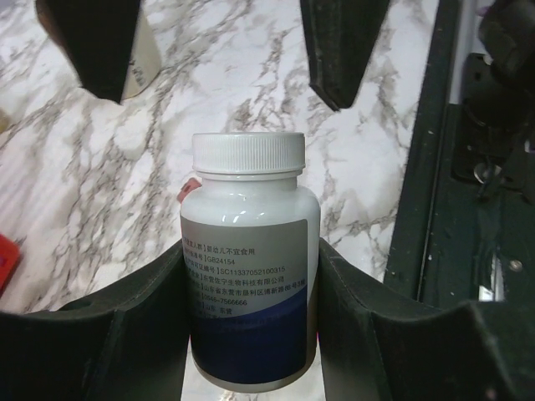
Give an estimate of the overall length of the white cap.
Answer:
It measures roughly 36 mm.
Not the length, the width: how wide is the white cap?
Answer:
Just about 12 mm.
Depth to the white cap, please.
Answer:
Roughly 97 mm from the viewpoint.
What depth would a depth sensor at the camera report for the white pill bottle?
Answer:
Depth: 96 mm.
